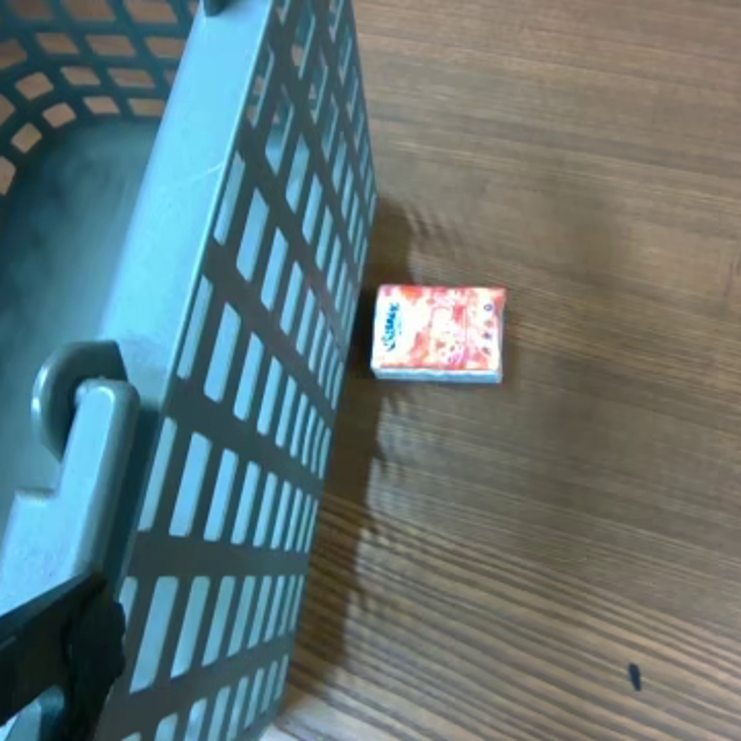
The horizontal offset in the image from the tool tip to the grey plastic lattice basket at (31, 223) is ten inches to the left.
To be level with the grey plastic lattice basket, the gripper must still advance thirteen inches.
